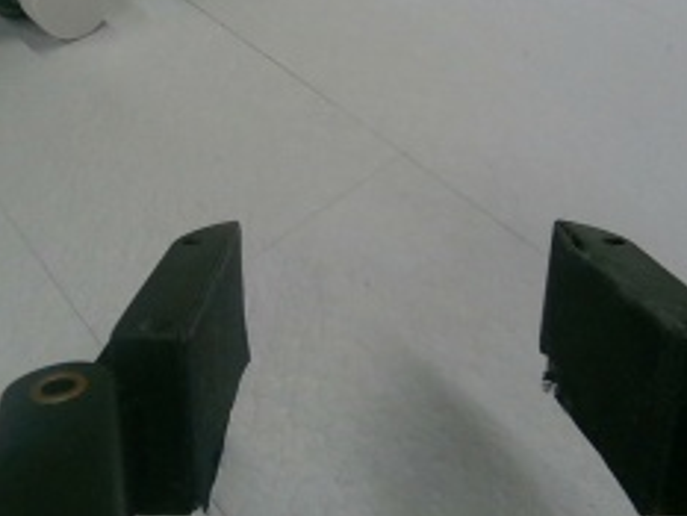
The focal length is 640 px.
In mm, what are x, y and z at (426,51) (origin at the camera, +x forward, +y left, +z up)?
(206, -27, 67)

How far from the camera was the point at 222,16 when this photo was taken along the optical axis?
0.727ft

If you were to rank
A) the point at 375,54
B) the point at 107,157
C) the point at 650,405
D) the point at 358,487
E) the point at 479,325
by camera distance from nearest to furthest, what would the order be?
the point at 650,405
the point at 358,487
the point at 479,325
the point at 107,157
the point at 375,54

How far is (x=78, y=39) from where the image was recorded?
216 millimetres

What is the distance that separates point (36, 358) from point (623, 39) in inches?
7.77

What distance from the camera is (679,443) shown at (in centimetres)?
7.1

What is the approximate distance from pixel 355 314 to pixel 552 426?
48 millimetres

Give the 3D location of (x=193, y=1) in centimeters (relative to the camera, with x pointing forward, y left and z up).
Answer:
(22.8, 5.5, 9.3)

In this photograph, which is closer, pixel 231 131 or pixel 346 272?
pixel 346 272

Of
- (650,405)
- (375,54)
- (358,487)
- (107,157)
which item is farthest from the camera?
(375,54)

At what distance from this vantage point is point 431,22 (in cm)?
21.6

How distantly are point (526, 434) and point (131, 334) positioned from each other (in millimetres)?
89

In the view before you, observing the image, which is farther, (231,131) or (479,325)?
(231,131)

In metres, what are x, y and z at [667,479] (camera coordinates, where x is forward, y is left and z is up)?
(0.072, -0.036, -0.025)

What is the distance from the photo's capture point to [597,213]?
16.5 centimetres

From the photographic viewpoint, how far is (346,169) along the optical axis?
17.6cm

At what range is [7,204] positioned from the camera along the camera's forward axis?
0.171m

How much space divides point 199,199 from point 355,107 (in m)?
0.055

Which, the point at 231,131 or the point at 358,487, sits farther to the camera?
the point at 231,131

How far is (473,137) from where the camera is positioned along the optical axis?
183 mm

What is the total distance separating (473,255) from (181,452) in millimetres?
100

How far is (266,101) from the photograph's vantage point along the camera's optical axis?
0.194 metres
